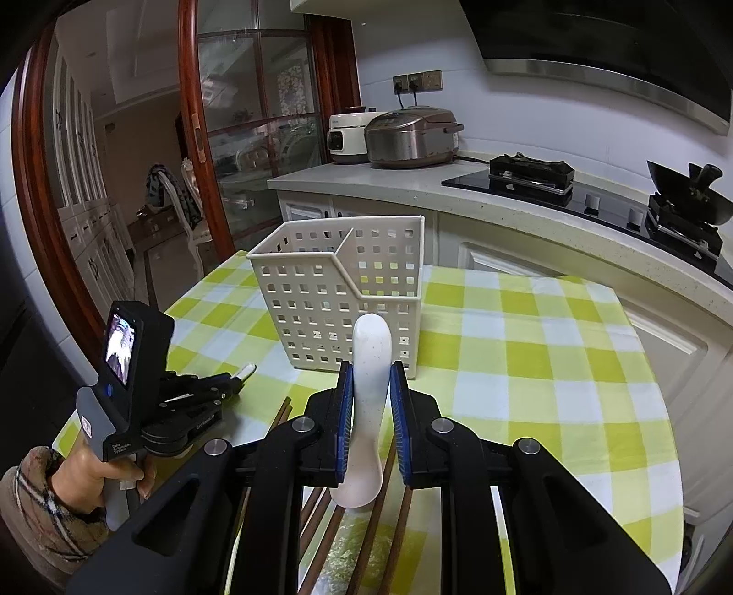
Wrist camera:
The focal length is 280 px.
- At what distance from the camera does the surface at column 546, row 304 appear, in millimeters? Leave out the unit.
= 363
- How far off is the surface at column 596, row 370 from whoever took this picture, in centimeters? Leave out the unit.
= 25.1
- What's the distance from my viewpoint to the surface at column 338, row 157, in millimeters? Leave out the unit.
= 1069
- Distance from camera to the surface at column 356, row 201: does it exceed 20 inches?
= Yes.
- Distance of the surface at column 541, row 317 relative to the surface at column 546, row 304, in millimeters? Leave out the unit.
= 38
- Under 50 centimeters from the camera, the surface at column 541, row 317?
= Yes.
